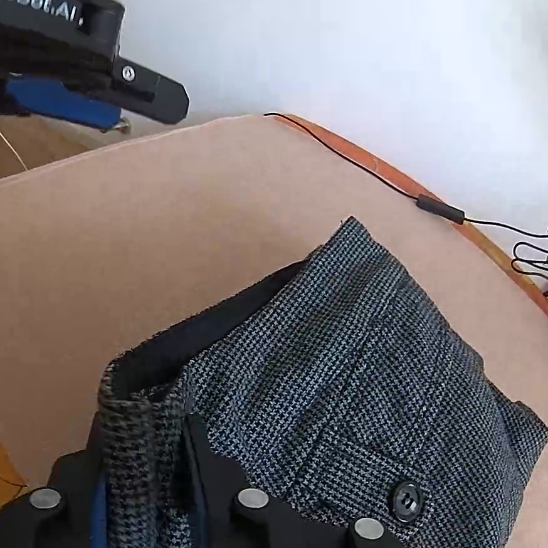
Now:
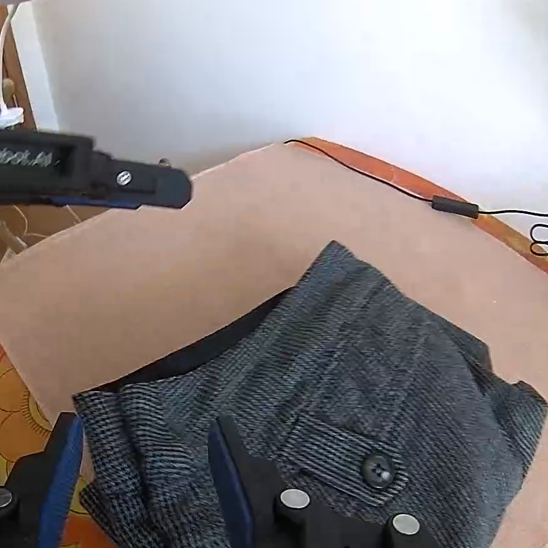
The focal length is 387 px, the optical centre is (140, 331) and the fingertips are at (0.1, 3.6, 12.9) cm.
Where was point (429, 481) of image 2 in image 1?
[454, 513]
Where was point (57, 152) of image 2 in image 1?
[81, 9]
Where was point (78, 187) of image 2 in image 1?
[101, 52]
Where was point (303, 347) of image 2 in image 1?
[327, 341]
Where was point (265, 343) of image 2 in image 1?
[278, 330]
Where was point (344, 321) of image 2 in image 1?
[374, 314]
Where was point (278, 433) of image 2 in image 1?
[298, 454]
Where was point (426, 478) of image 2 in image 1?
[452, 508]
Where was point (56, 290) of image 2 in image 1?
[1, 242]
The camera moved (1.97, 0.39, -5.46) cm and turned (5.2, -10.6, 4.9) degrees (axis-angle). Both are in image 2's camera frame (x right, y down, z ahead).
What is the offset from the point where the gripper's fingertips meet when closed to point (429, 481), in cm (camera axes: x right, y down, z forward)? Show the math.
Same point in image 1: (454, 513)
Lens distortion: too large to triangulate
Estimated depth: about 14.6 cm
Right of the camera: about 14.8 cm
Down from the camera: about 7.7 cm
Offset = (right, down, depth) - fingertips = (14.8, 7.7, 14.6) - (0.1, 3.6, 12.9) = (14.7, 4.1, 1.7) cm
Between the fingers? no
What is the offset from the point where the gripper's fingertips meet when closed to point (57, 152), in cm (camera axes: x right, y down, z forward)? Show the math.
Same point in image 1: (81, 9)
Lens distortion: too large to triangulate
Estimated depth: about 12.3 cm
Right of the camera: about -2.9 cm
Down from the camera: about -6.3 cm
Offset = (right, down, depth) - fingertips = (-2.9, -6.3, 12.3) - (0.1, 3.6, 12.9) = (-3.0, -9.9, -0.6) cm
Between the fingers? no
